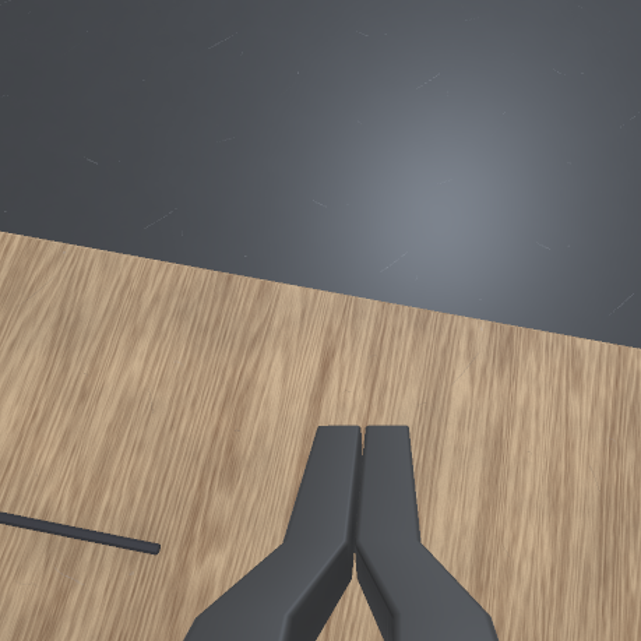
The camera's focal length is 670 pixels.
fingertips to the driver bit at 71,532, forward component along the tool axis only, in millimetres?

approx. 117 mm

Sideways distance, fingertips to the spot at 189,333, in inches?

4.3 in to the left

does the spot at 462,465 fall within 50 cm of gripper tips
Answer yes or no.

yes

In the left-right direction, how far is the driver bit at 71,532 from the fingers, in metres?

0.148 m to the left

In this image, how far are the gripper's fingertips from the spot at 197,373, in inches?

approx. 9.4 in

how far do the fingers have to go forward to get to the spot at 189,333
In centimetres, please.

approx. 20.3 cm

